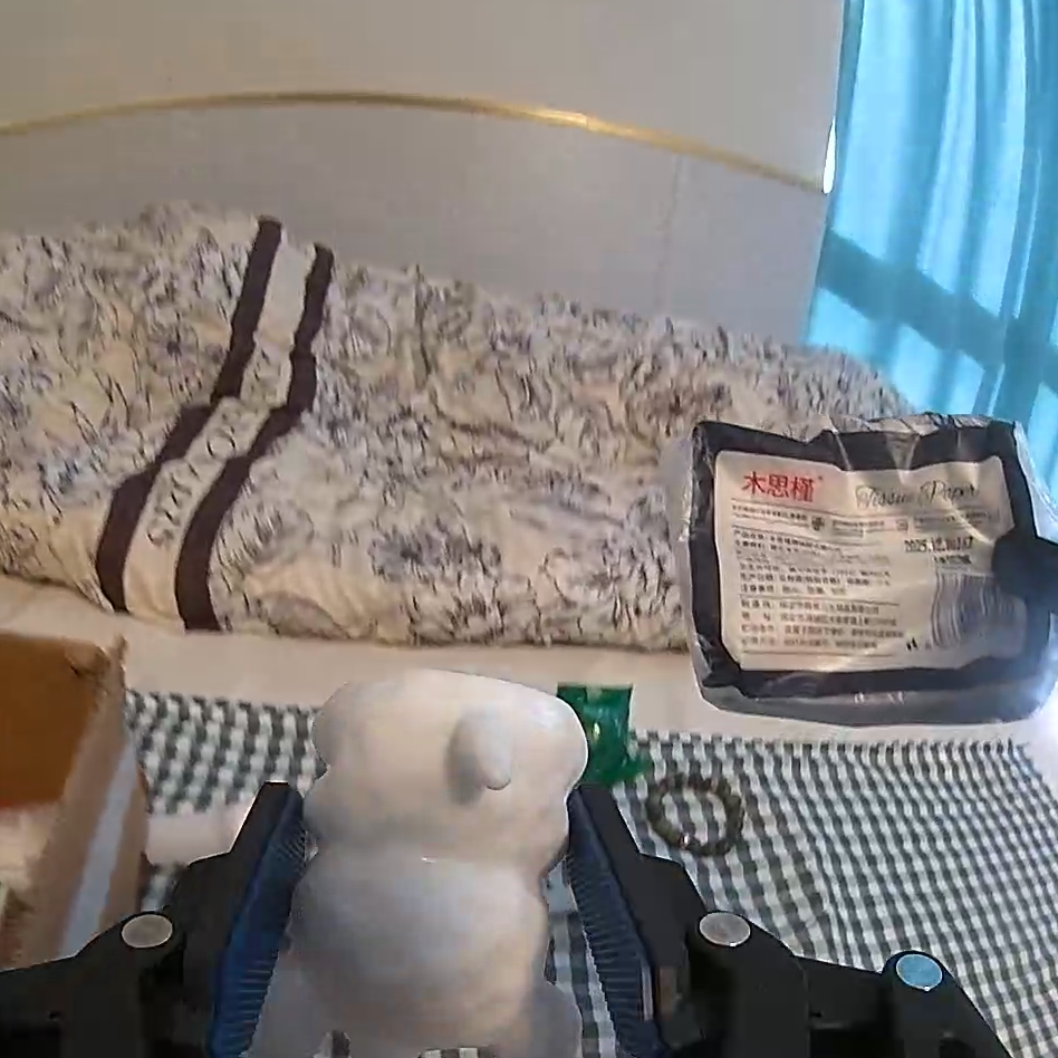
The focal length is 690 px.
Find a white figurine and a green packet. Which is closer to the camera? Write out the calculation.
White figurine: pixel (435, 815), depth ~ 9.4 cm
Green packet: pixel (603, 709), depth ~ 49.2 cm
Comparison: 9.4 < 49.2
Closer to the camera: white figurine
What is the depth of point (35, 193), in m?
1.037
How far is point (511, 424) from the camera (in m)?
0.810
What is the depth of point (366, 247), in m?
1.127
